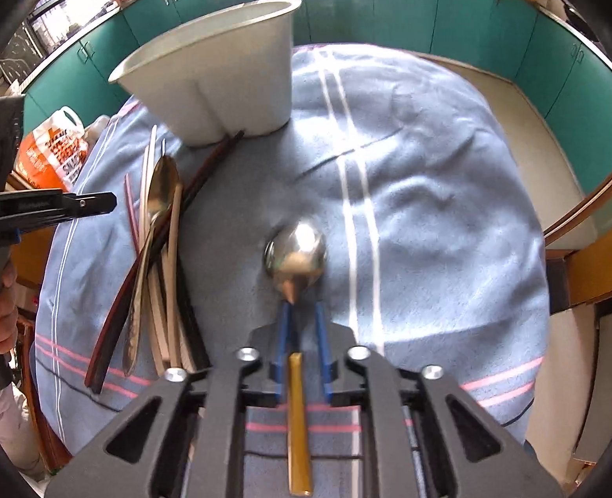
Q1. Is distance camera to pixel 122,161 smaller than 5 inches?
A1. nope

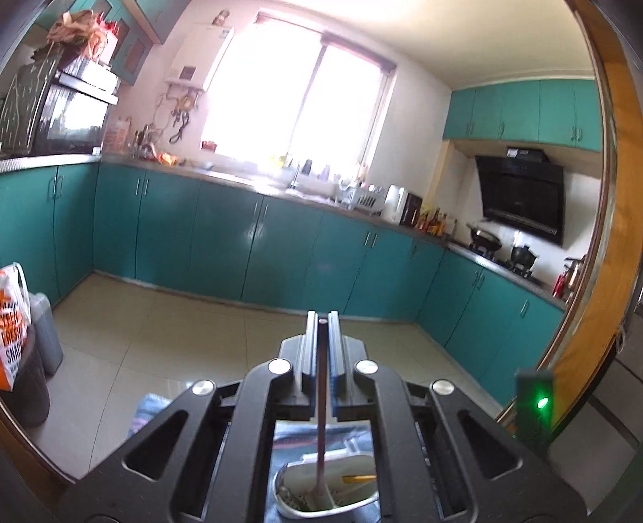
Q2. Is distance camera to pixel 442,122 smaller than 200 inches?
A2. yep

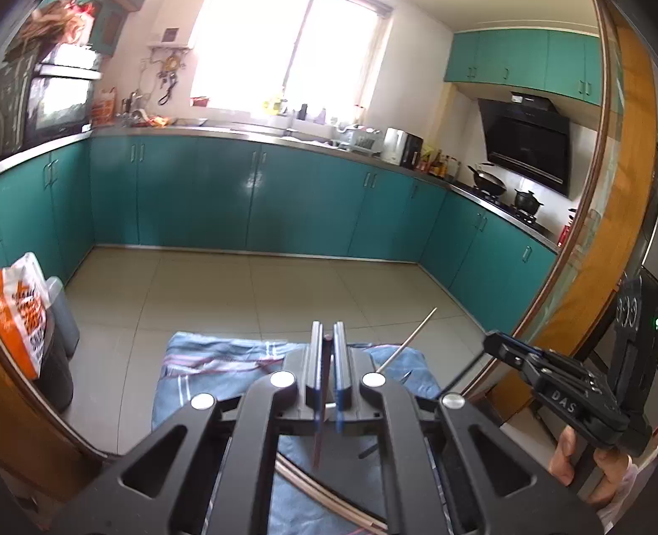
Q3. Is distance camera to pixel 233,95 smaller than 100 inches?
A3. yep

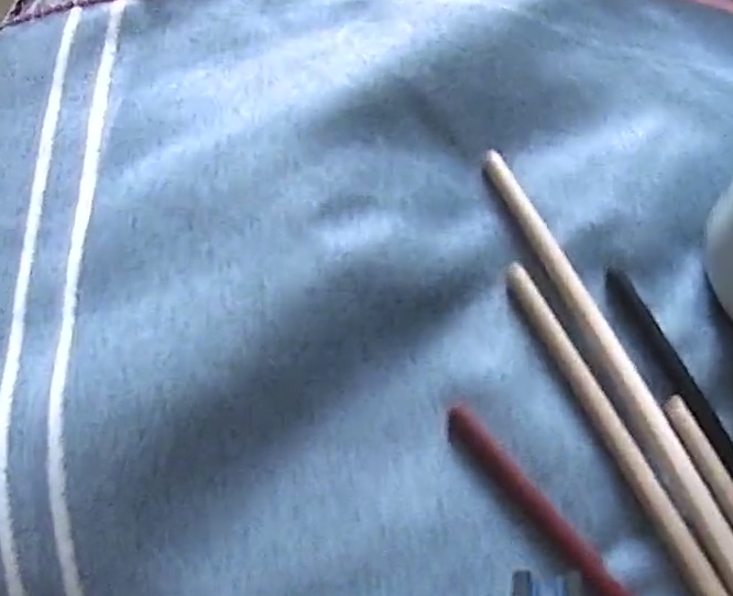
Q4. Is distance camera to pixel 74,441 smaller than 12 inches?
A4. yep

